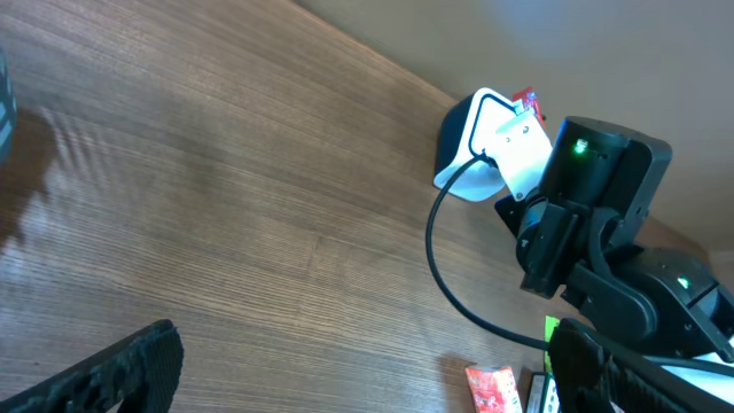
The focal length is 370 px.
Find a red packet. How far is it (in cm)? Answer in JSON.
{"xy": [493, 386], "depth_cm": 39.9}
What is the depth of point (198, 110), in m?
0.370
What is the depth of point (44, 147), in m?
0.298
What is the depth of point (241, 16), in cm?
42.6
